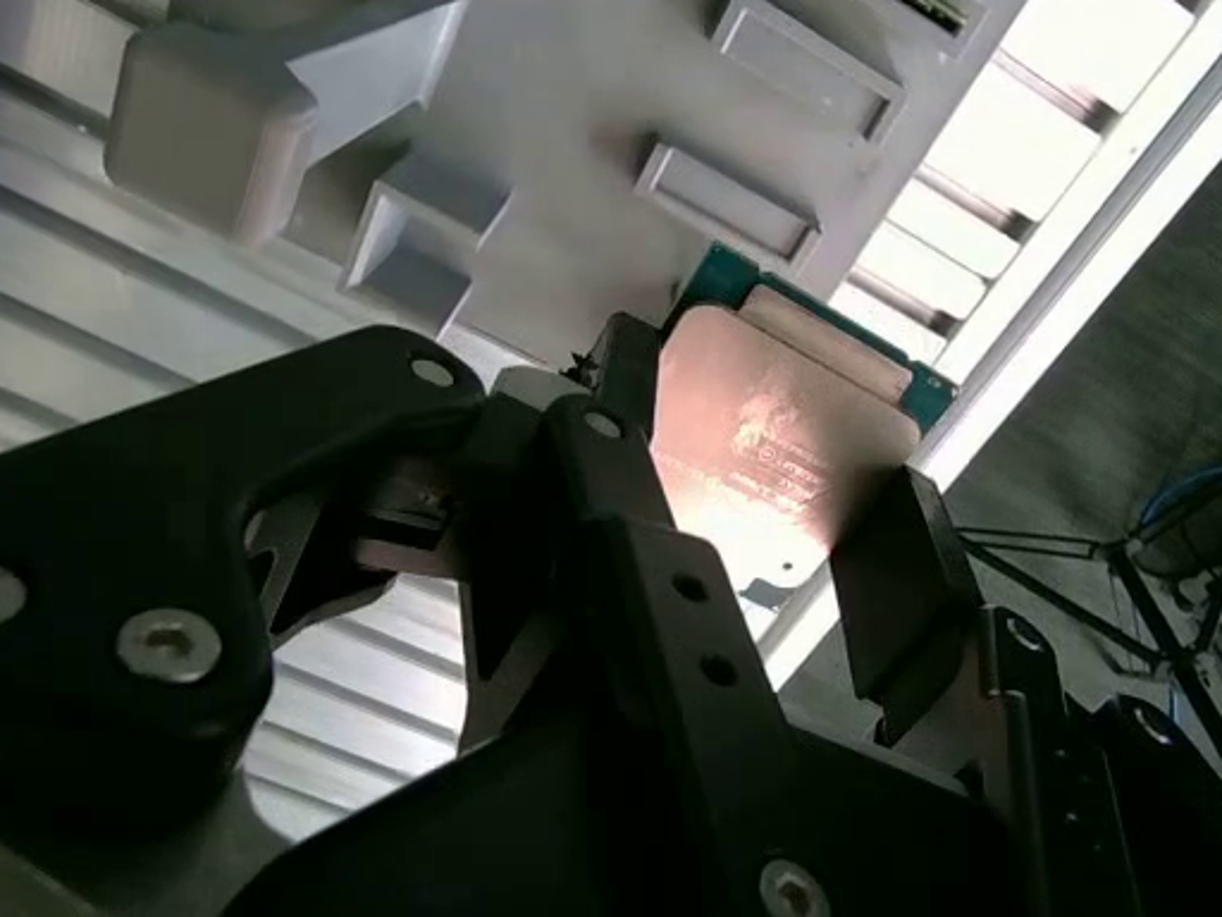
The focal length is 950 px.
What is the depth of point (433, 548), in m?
0.106
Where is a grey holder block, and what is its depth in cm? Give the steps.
Location: (810, 70)
Endpoints: (723, 13), (892, 121)
Size in pixels = sqrt((892 - 723)^2 + (121 - 13)^2) = 201 px
Actual size: about 5.7 cm
Distance from the camera = focal length * actual size / size in pixels = 950 * 5.7 / 201 = 26.9 cm
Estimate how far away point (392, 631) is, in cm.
41.0
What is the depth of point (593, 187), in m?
0.299
